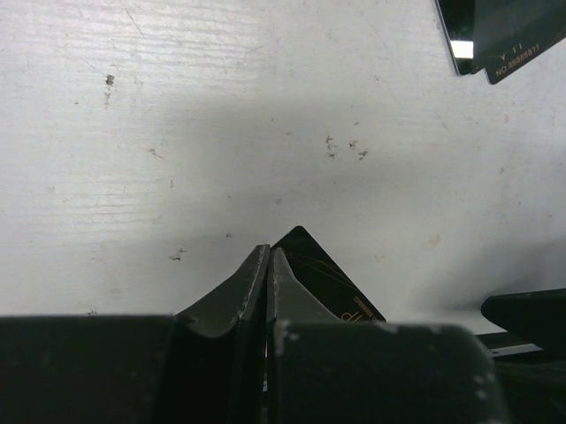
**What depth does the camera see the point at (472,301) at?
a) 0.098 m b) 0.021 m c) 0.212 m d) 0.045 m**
c) 0.212 m

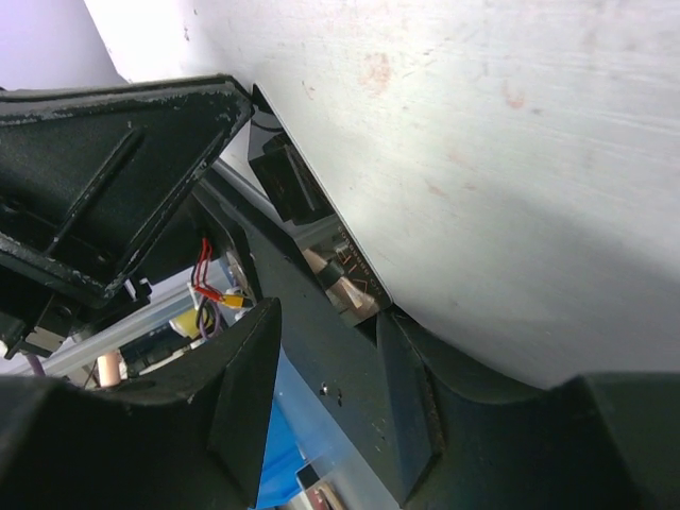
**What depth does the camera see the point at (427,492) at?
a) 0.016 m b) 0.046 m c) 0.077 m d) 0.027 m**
c) 0.077 m

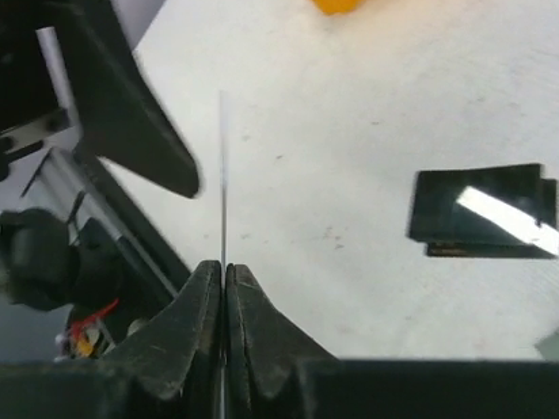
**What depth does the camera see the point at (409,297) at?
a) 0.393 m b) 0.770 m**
a) 0.393 m

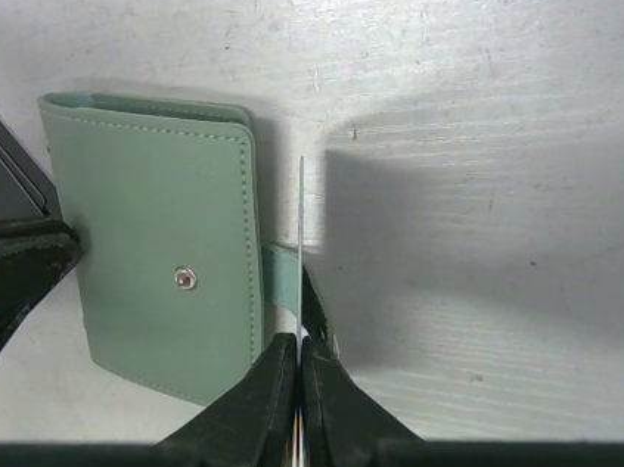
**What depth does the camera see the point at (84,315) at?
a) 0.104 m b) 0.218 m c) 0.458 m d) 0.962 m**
b) 0.218 m

